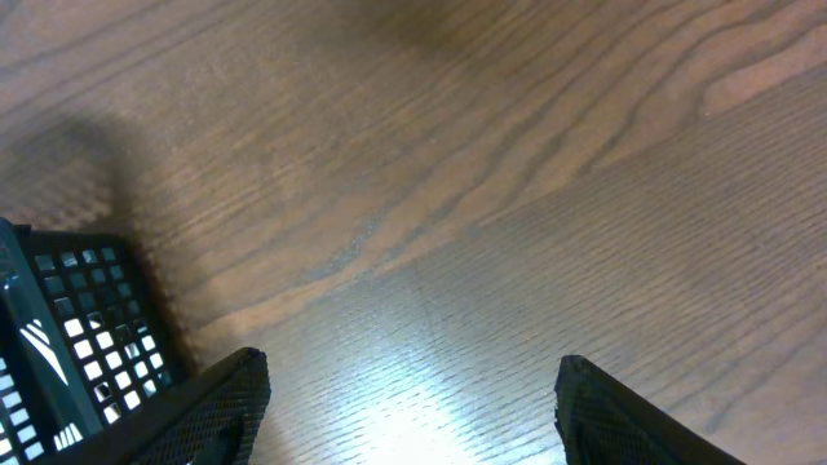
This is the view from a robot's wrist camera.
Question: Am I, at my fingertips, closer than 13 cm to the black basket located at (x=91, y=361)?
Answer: No

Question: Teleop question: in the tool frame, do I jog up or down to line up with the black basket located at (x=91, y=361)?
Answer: Down

